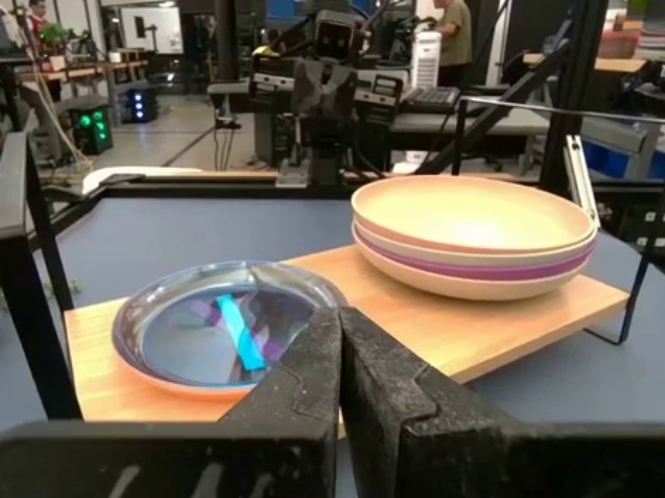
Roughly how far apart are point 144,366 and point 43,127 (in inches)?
169.31

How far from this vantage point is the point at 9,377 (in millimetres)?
334

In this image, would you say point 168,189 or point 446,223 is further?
point 168,189

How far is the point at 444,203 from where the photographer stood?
47.3 centimetres

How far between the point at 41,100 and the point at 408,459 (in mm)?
4409

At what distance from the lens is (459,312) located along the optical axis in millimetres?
364

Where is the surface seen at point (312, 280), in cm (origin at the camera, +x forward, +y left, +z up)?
(35.5, 1.6, -2.4)

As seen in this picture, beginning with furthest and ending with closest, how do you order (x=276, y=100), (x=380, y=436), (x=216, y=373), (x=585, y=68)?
(x=585, y=68) > (x=276, y=100) > (x=216, y=373) > (x=380, y=436)

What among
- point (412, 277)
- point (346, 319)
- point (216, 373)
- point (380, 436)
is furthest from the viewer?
point (412, 277)

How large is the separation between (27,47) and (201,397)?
4.313 meters

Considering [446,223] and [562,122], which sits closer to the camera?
[446,223]

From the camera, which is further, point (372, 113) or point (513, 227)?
point (372, 113)

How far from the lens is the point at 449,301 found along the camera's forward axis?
14.93 inches

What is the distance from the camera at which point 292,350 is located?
0.262 feet

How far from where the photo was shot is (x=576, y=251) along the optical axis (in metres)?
0.350

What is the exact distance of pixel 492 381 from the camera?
0.362 m

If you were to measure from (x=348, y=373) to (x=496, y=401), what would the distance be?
0.295 meters

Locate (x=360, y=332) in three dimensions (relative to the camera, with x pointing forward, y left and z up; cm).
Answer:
(8.9, -0.5, -1.6)

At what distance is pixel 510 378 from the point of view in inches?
14.47

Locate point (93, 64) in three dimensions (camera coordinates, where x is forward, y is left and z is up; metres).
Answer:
(3.910, 2.122, 1.645)

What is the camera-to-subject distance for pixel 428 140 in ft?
3.611

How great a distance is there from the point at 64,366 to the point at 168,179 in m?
0.691

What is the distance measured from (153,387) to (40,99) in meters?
4.211
